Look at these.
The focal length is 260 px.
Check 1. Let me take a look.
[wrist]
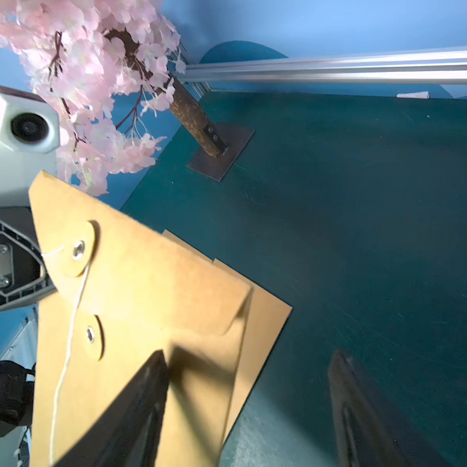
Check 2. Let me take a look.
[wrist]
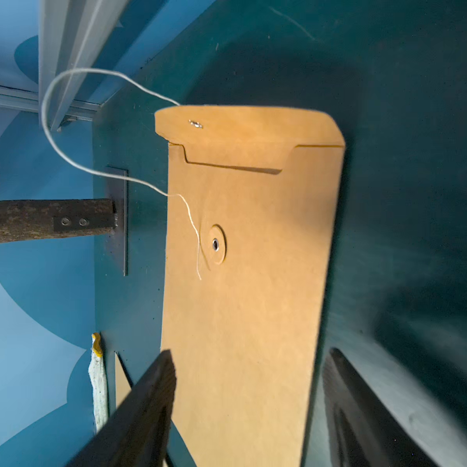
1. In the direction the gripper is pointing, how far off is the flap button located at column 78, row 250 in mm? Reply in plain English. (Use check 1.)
43 mm in the pointing direction.
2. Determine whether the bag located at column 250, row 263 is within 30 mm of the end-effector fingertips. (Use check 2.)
No.
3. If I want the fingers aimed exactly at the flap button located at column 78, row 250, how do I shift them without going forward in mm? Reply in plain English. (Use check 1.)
81 mm left and 18 mm up to line up with the flap button located at column 78, row 250.
